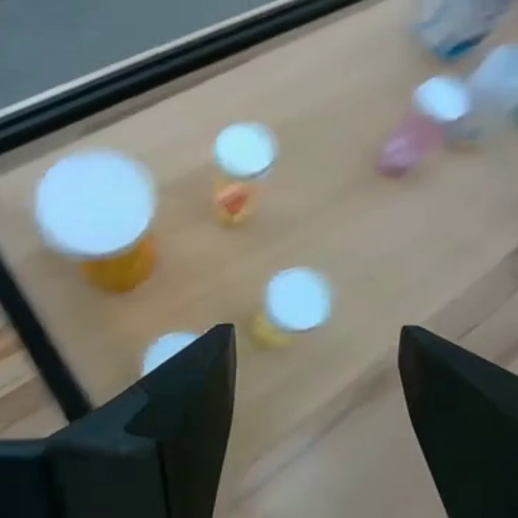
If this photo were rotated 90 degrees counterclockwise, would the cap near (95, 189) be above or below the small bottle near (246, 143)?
below
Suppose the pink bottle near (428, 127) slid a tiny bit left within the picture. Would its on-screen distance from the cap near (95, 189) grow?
no
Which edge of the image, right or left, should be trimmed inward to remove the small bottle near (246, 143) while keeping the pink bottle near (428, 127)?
left
